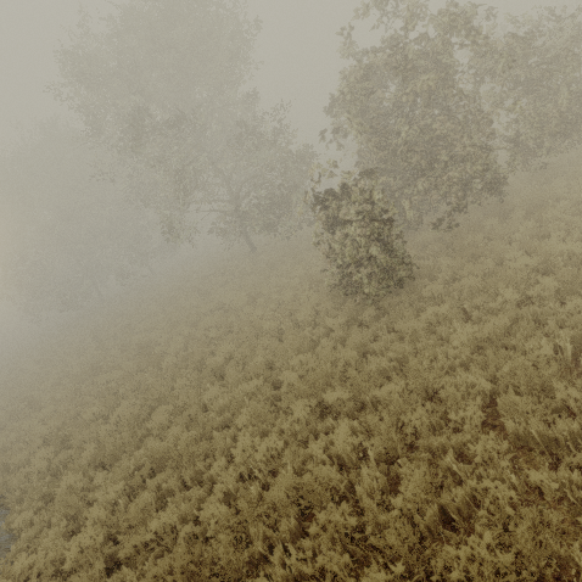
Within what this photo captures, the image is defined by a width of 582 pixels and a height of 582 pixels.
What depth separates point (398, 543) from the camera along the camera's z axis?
4.55 m

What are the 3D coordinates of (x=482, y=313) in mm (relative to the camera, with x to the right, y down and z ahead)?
(3987, 428, 8726)

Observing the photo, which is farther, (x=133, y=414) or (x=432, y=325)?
(x=133, y=414)

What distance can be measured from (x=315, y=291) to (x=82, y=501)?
30.5 feet

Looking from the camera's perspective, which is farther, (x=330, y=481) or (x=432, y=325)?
(x=432, y=325)

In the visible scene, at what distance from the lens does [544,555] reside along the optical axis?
163 inches

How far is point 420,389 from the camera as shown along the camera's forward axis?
286 inches

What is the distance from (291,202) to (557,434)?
56.8 ft

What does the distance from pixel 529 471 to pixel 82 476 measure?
883 centimetres

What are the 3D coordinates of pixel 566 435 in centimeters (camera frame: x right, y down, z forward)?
(334, 173, 530)

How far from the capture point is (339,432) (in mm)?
7119

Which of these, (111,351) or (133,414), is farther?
(111,351)

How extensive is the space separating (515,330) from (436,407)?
2157 mm

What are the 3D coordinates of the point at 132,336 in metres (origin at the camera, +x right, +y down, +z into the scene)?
(-8.24, 2.30, 19.60)

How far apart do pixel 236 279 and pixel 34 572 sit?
52.1 ft

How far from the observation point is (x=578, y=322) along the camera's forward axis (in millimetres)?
7441

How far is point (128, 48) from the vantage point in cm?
2040

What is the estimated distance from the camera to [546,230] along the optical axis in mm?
10744

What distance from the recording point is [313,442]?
273 inches

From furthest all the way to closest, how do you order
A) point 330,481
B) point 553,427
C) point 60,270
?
point 60,270
point 330,481
point 553,427

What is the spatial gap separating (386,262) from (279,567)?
6143mm

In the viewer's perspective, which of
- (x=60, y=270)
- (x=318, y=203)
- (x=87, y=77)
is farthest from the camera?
(x=60, y=270)
